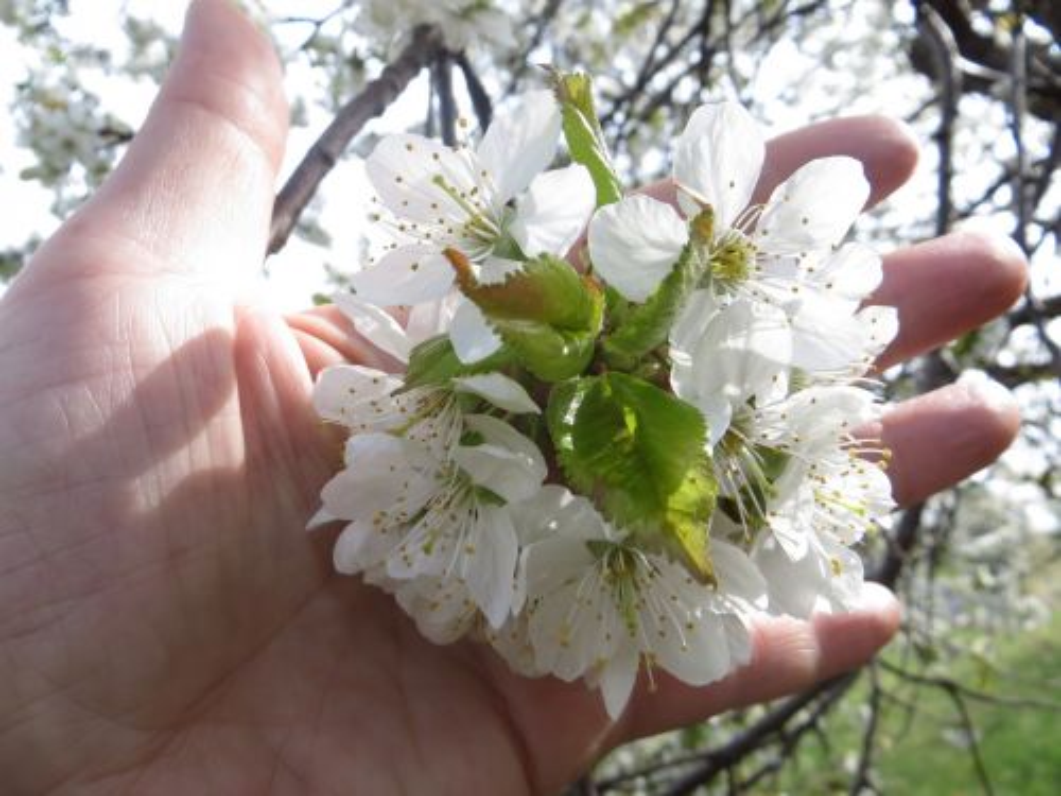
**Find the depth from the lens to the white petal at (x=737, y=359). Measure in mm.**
201

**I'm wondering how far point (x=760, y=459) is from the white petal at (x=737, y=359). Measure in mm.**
24

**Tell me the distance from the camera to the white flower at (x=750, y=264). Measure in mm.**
217

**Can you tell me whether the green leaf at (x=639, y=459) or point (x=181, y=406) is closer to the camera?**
green leaf at (x=639, y=459)

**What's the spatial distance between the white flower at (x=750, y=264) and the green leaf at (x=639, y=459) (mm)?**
40

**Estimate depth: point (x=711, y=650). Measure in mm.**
227

